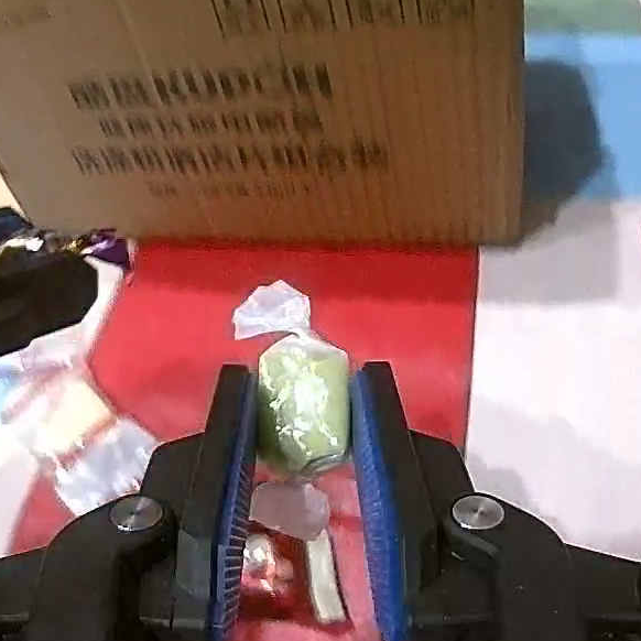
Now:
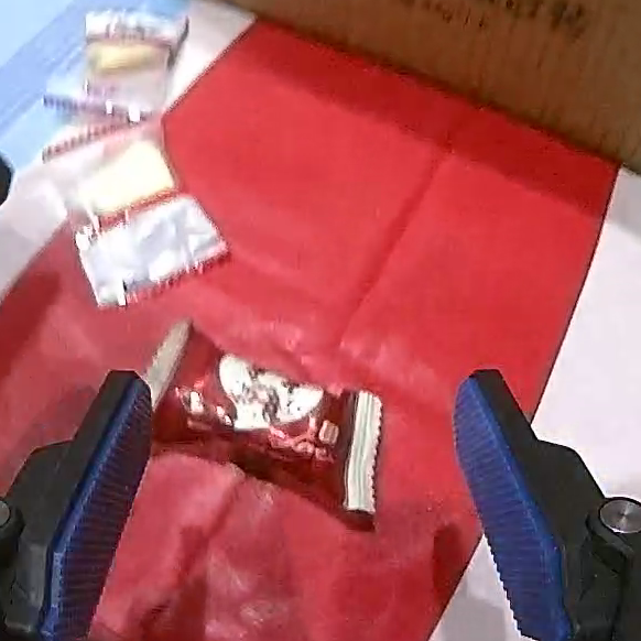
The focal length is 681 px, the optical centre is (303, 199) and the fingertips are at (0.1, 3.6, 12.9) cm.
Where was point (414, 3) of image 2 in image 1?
[249, 192]
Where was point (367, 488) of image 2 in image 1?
[335, 601]
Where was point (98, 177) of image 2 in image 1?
[50, 425]
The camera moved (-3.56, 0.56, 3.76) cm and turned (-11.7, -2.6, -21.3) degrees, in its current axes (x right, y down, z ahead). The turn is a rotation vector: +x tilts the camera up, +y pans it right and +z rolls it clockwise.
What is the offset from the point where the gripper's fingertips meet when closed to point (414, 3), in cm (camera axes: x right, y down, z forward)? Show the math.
Same point in image 1: (249, 192)
Lens distortion: small
Without the rotation = (249, 192) rotated by (11.7, 2.6, 21.3) degrees = (311, 40)
Shift in x = 311 − 414 = -103 px
Pixels from centre = 311 − 303 = 8 px
Depth = (focal length × move right − pixels from centre × move ahead) ÷ shift = (681 × (-3.56) − 8 × 3.76) ÷ (-103) = (-2424.36 − 30.08) ÷ (-103) = -2454.44 ÷ (-103) = 23.8 cm
Right of the camera ≈ 4.0 cm
Down from the camera ≈ -7.1 cm
From the fingertips = (right, down, depth) − fingertips = (4.0, -7.1, 23.8) − (0.1, 3.6, 12.9) = (3.9, -10.7, 10.9) cm
Between the fingers? no
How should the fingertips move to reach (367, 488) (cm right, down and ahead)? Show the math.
Same point in image 1: (335, 601)
Lens distortion: too large to triangulate
Depth ≈ 16.1 cm
Right of the camera ≈ 1.6 cm
Down from the camera ≈ 7.3 cm
From the fingertips = (right, down, depth) − fingertips = (1.6, 7.3, 16.1) − (0.1, 3.6, 12.9) = (1.5, 3.7, 3.2) cm
Between the fingers? no
